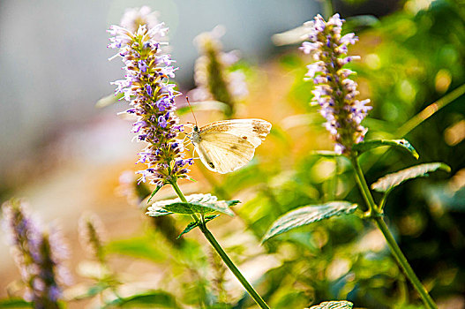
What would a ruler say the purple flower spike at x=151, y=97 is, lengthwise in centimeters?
6.0
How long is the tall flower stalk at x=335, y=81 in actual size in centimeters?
5.3
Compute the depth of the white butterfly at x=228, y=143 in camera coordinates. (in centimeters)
28.2
